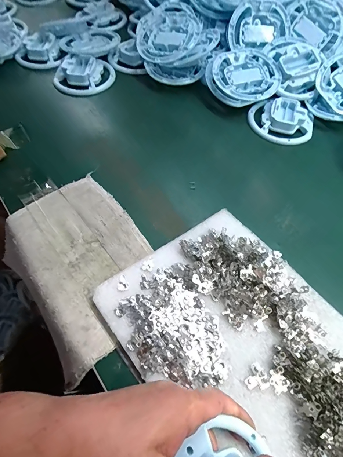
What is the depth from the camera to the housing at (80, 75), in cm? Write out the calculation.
Edge pixels: (54, 74), (115, 78)
Actual size across the line of sight ≈ 10.2 cm
Size in pixels = √((115 − 54)² + (78 − 74)²) = 61 px
Focal length ≈ 290 px
Distance = focal length × actual size ÷ size in pixels = 290 × 10.2 ÷ 61 = 48.5 cm
